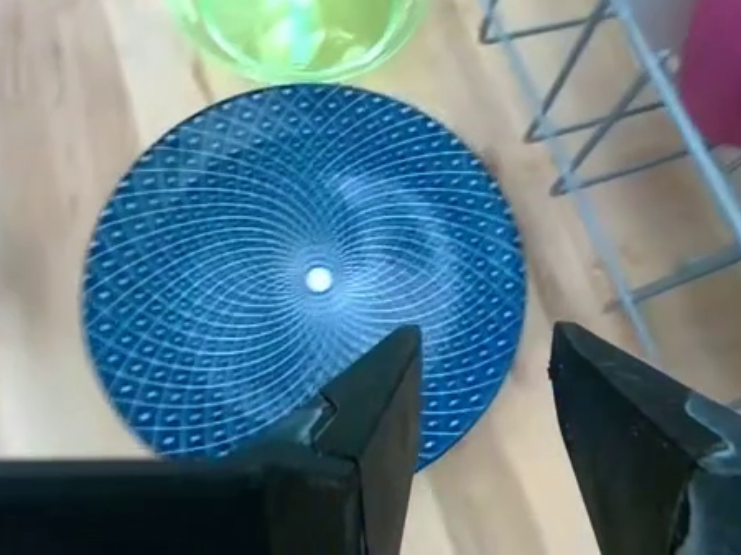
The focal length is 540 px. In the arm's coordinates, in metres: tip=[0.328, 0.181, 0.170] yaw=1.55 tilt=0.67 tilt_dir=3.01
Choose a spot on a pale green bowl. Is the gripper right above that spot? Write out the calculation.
Pale green bowl: pixel (295, 2)
Where the gripper would land: (437, 391)
Error right in the picture ≈ -0.093 m
Error up in the picture ≈ 0.241 m
Picture right, in the arm's axes = (cos(yaw), sin(yaw)) = (cos(1.55), sin(1.55)) = (0.021, 1.000)
Picture up, in the arm's axes = (-sin(yaw), cos(yaw)) = (-1.000, 0.021)
Move = error right · picture right + error up · picture up = -0.093 · (0.021, 1.000) + 0.241 · (-1.000, 0.021) = (-0.243, -0.088) m
Goal = tip + move = (0.328, 0.181) + (-0.243, -0.088) = (0.085, 0.093) m
Distance to move = √((-0.243)² + (-0.088)²) = 0.258 m
Lined up (within 0.02 m)? 0.258 ≥ 0.02, so no
